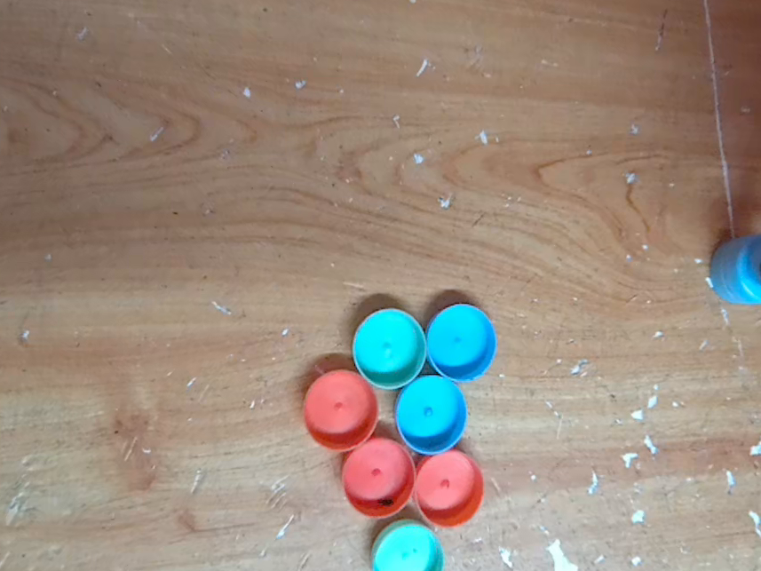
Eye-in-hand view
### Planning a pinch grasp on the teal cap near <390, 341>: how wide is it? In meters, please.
0.026 m

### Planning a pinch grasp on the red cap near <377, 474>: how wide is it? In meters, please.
0.026 m

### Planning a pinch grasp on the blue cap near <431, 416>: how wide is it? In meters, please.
0.026 m

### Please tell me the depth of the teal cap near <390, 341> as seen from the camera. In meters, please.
0.216 m

